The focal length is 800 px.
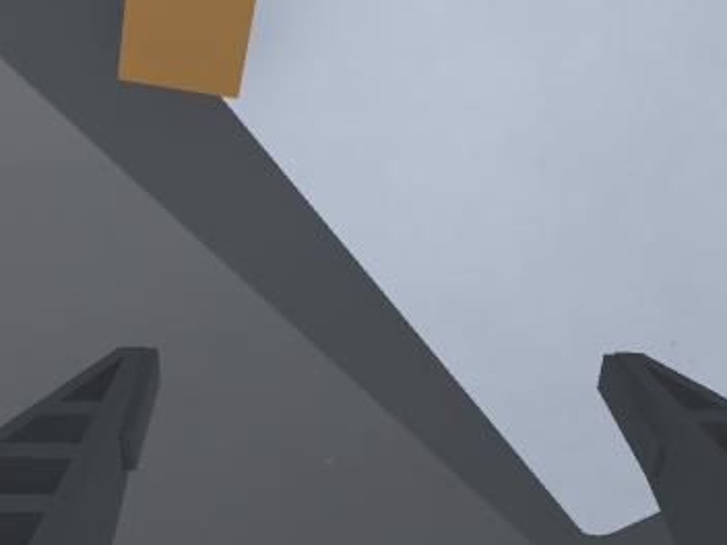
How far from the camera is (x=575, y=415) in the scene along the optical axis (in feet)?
1.06

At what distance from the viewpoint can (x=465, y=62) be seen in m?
0.23

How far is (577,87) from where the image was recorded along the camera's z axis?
239 mm

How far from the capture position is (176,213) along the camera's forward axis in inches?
9.70

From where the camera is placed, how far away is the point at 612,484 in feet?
1.15

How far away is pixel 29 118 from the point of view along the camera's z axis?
0.725 ft

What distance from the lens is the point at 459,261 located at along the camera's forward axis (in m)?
0.27
